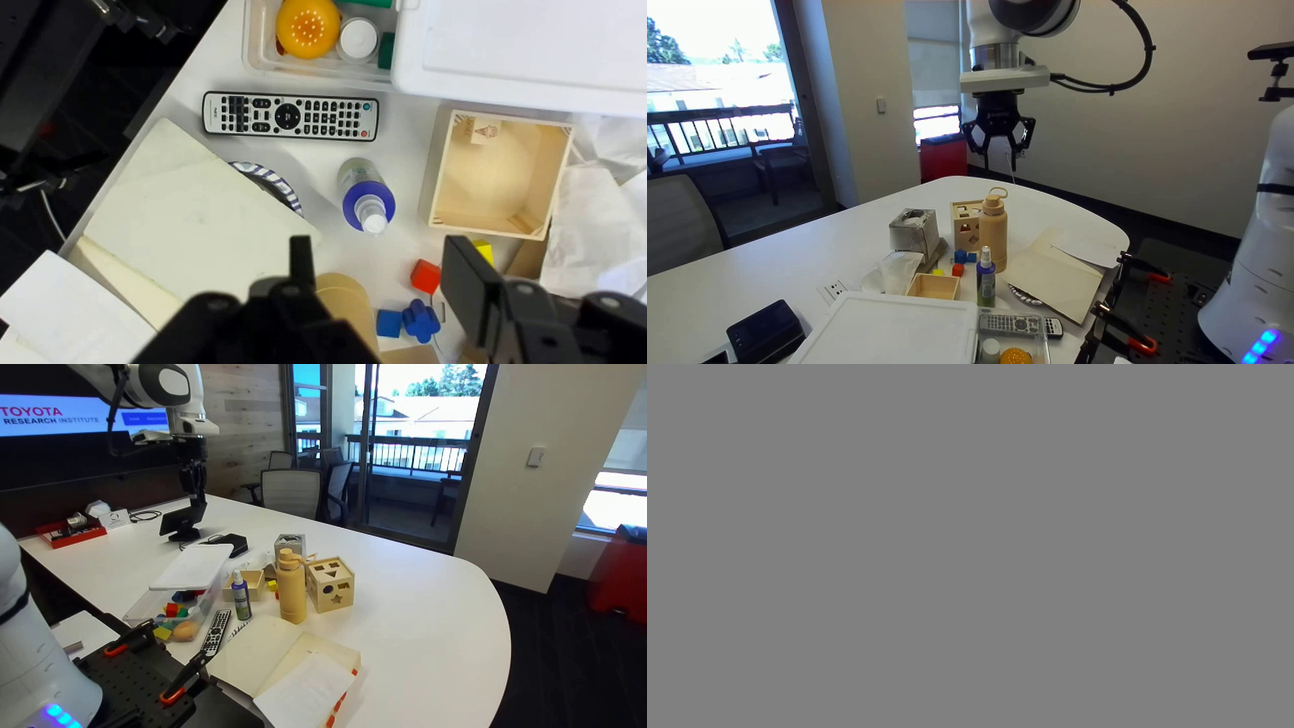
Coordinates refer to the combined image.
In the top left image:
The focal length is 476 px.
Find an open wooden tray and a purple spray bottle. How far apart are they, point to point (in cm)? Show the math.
Open wooden tray: at (497, 172), depth ≈ 58.6 cm
Purple spray bottle: at (369, 197), depth ≈ 45.6 cm
Gap in the image plane ≈ 18.3 cm
Depth gap = 58.6 − 45.6 = 13.0 cm
Straight-line distance = √(gap in the image plane² + depth gap²) = √(18.3² + 13.0²) = 22.4 cm
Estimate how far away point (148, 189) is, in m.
0.566
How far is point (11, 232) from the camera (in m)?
1.338
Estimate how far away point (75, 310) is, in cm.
60.6
